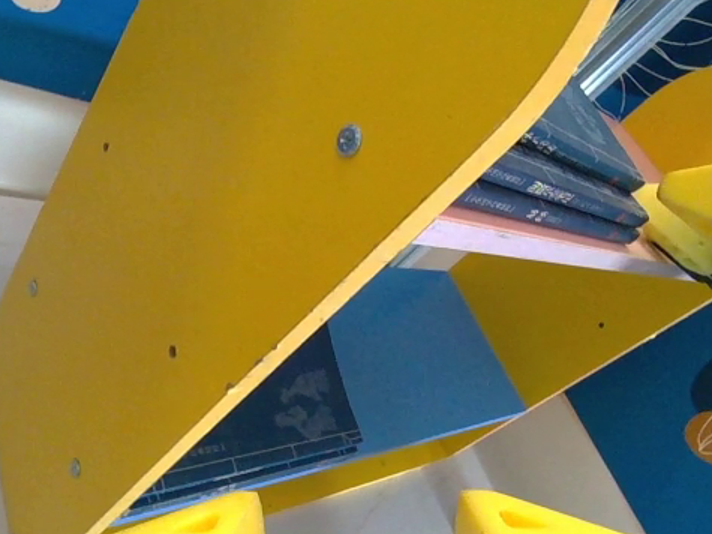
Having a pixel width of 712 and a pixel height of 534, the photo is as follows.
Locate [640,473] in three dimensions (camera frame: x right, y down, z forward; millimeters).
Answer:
(356, 258, 722)

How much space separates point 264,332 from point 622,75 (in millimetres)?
731

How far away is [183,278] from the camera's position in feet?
0.85

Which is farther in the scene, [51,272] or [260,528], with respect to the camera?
[51,272]

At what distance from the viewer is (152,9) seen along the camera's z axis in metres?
0.29

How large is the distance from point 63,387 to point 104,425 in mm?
58

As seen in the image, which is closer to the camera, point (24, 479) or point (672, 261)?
point (672, 261)

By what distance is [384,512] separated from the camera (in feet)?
2.08

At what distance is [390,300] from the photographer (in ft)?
2.06

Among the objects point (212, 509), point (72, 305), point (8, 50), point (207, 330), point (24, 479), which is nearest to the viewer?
point (212, 509)

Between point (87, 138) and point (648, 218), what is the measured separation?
310 mm

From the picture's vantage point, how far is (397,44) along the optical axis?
0.18 m

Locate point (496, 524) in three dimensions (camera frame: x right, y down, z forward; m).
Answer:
(0.018, 0.034, 0.075)

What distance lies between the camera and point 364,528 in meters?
0.61

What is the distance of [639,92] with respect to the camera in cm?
76.4

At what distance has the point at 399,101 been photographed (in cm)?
17.9

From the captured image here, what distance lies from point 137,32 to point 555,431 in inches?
28.37

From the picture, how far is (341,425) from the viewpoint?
0.44 m

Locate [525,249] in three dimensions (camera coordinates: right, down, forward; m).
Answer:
(0.067, -0.007, 0.235)

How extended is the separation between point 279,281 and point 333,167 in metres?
0.05

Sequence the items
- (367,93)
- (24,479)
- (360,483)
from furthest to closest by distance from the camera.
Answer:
1. (360,483)
2. (24,479)
3. (367,93)

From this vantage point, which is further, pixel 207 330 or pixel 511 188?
pixel 207 330

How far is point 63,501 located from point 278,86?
0.28 metres
